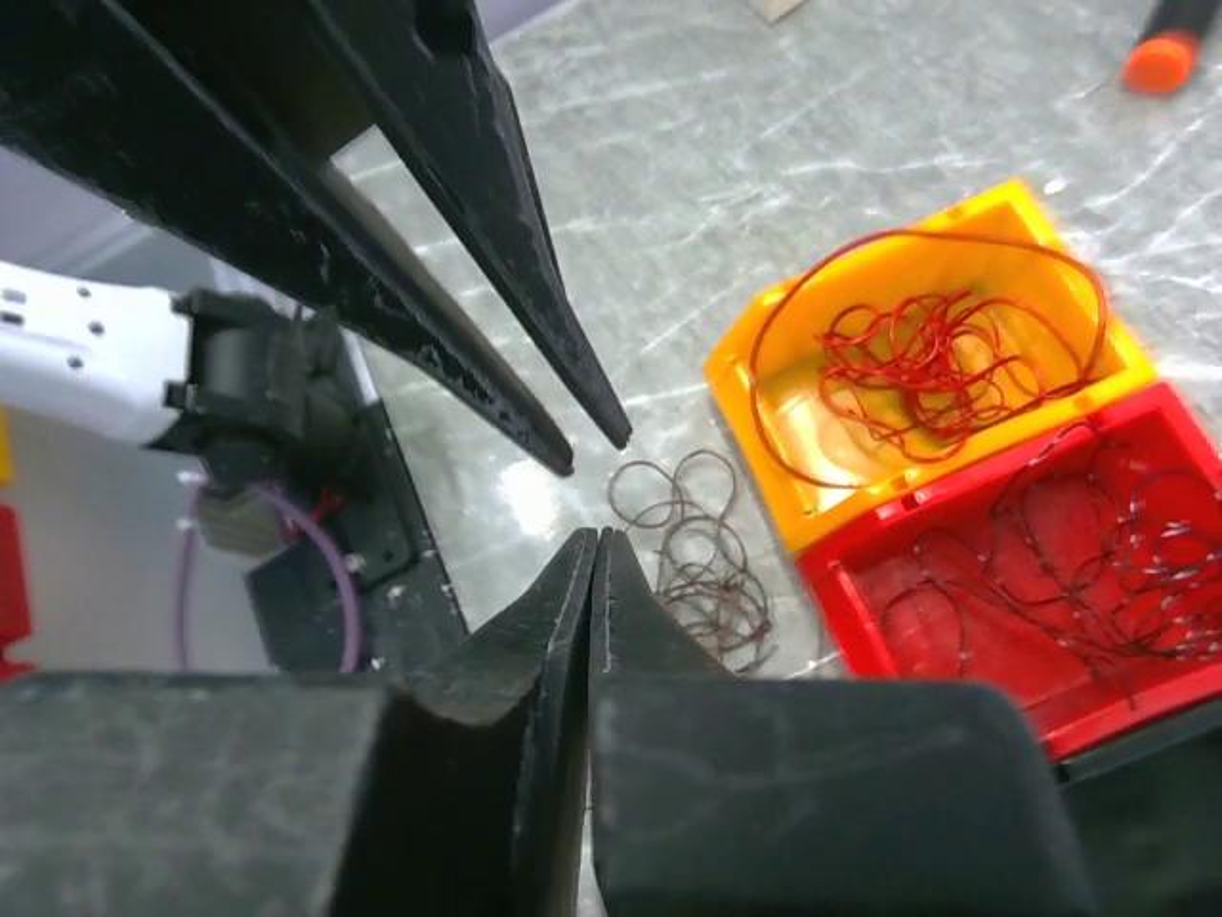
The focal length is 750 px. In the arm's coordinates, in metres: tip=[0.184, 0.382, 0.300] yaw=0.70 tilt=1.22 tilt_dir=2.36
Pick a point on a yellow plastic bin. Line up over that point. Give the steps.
Yellow plastic bin: at (816, 440)
Spot straight below the gripper: (740, 653)
Offset right in the image ≈ 0.049 m
Offset up in the image ≈ 0.118 m
Image right, in the arm's axes = (cos(yaw), sin(yaw)) = (cos(0.70), sin(0.70)) = (0.765, 0.644)
Image up, in the arm's axes = (-sin(yaw), cos(yaw)) = (-0.644, 0.765)
Move = offset right × image right + offset up × image up = 0.049 × (0.765, 0.644) + 0.118 × (-0.644, 0.765) = (-0.039, 0.122) m
Goal = tip + move = (0.184, 0.382) + (-0.039, 0.122) = (0.145, 0.504) m
Length of the move = √((-0.039)² + 0.122²) = 0.128 m
Lined up to begin with (within 0.02 m)? 0.128 ≥ 0.02, so no
